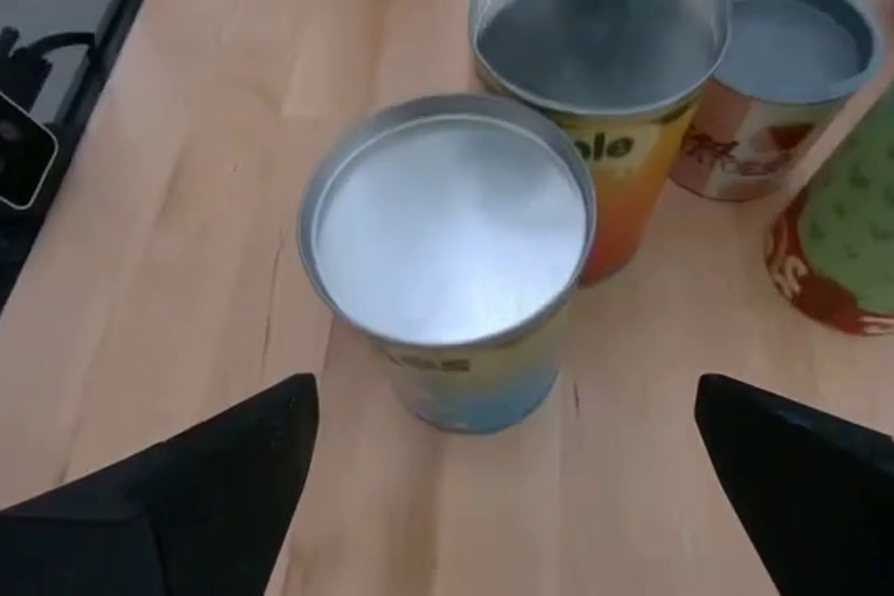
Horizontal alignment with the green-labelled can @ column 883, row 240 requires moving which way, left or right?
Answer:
right
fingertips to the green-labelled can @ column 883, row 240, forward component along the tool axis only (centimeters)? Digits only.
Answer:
5.9
